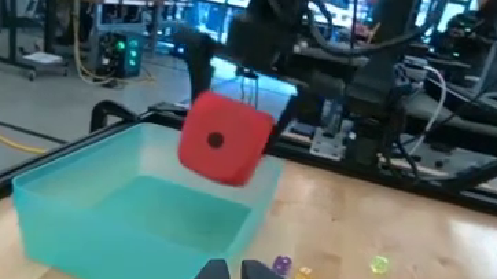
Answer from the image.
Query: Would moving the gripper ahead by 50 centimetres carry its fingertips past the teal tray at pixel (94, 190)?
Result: Yes
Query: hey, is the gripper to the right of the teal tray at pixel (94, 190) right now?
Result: Yes
